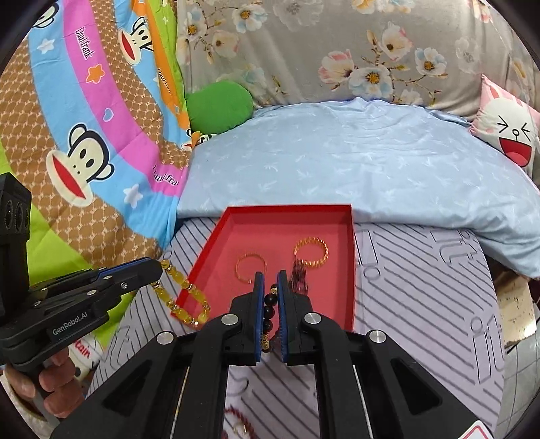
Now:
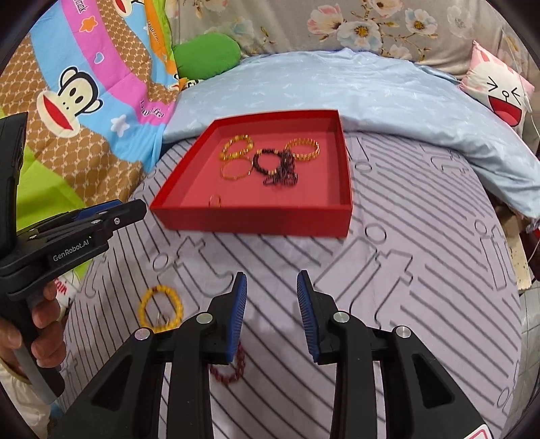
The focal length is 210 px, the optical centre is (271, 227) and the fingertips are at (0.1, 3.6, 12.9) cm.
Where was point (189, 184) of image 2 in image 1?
[205, 282]
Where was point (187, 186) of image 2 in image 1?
[203, 285]
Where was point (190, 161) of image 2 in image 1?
[206, 260]
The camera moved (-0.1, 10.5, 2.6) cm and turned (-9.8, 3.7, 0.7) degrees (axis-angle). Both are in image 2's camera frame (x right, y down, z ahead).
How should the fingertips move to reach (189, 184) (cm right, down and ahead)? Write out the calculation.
In image 1: (205, 282)
Lens distortion: too large to triangulate
Estimated depth ~ 31.4 cm
Right of the camera ~ -13.1 cm
Down from the camera ~ -6.9 cm
From the fingertips = (right, down, depth) - fingertips = (-13.1, -6.9, 31.4) - (0.1, 3.6, 12.9) = (-13.2, -10.5, 18.5) cm
Between the fingers? no
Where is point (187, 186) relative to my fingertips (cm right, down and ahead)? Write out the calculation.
In image 1: (203, 285)
Lens distortion: too large to triangulate
Estimated depth ~ 31.1 cm
Right of the camera ~ -13.4 cm
Down from the camera ~ -6.5 cm
From the fingertips = (right, down, depth) - fingertips = (-13.4, -6.5, 31.1) - (0.1, 3.6, 12.9) = (-13.5, -10.1, 18.2) cm
Between the fingers? no
